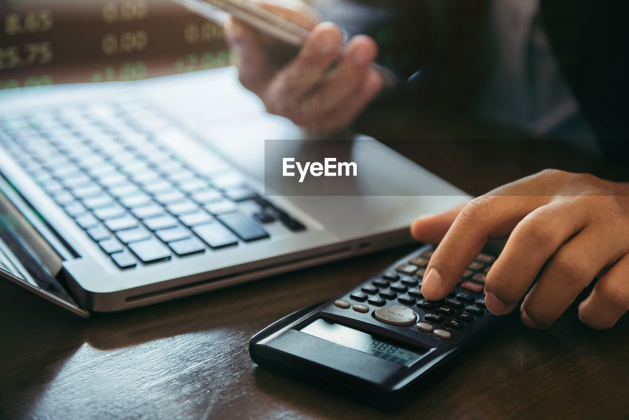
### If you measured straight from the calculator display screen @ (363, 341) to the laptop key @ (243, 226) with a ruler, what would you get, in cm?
11.3 centimetres

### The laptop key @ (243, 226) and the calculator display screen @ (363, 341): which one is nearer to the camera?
the calculator display screen

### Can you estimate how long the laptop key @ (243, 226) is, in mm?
28 millimetres

